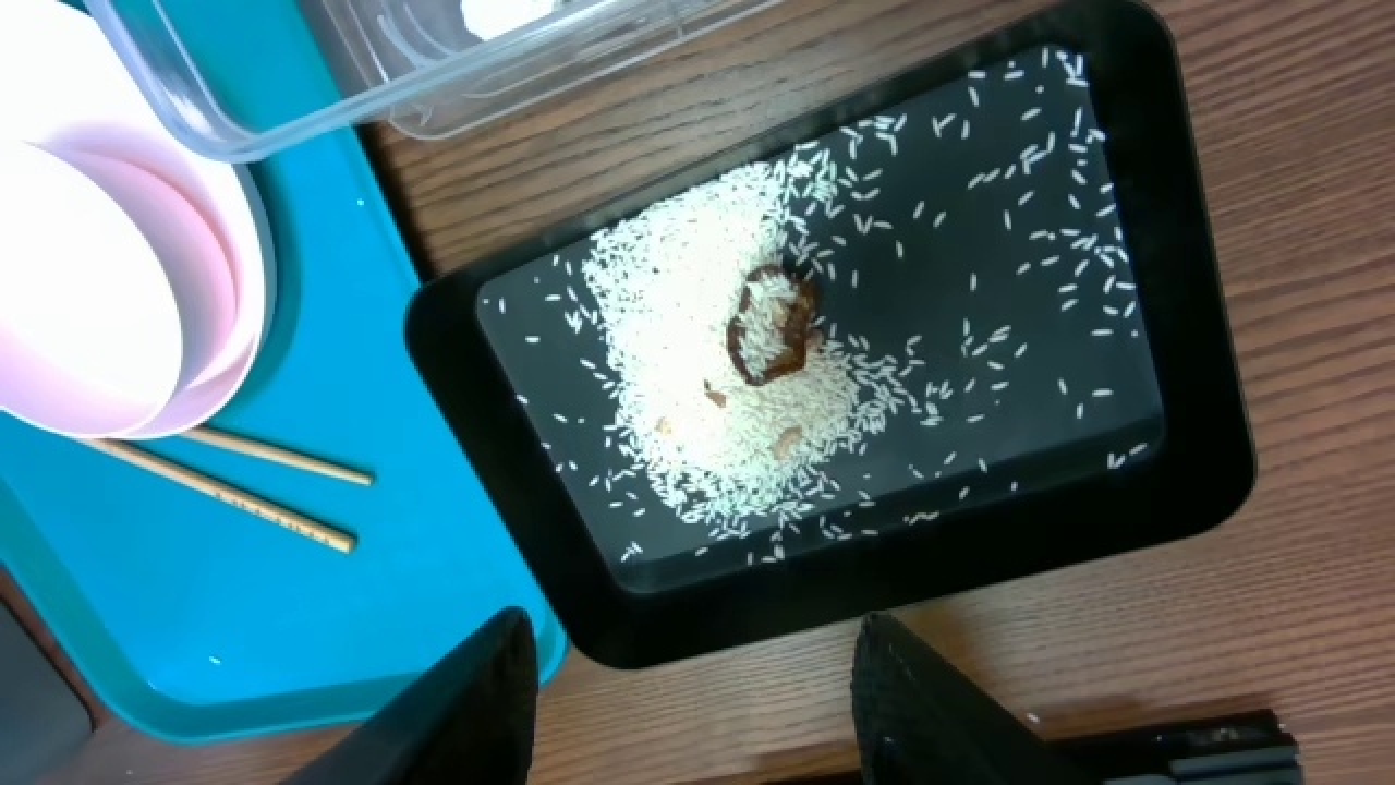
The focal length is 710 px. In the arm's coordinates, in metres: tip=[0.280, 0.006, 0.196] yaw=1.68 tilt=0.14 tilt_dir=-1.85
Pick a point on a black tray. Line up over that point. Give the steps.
Black tray: at (661, 607)
Where the gripper would land: (756, 304)
Offset right in the picture ≈ -0.040 m
Offset up in the picture ≈ -0.153 m
Picture right, in the arm's axes = (cos(yaw), sin(yaw)) = (cos(1.68), sin(1.68)) = (-0.109, 0.994)
Picture up, in the arm's axes = (-sin(yaw), cos(yaw)) = (-0.994, -0.109)
Move = offset right × picture right + offset up × picture up = -0.040 × (-0.109, 0.994) + (-0.153) × (-0.994, -0.109) = (0.156, -0.023) m
New position = tip + move = (0.280, 0.006) + (0.156, -0.023) = (0.436, -0.017) m
Distance to move = √(0.156² + (-0.023)²) = 0.158 m
Already lined up (within 0.02 m)? 0.158 ≥ 0.02, so no
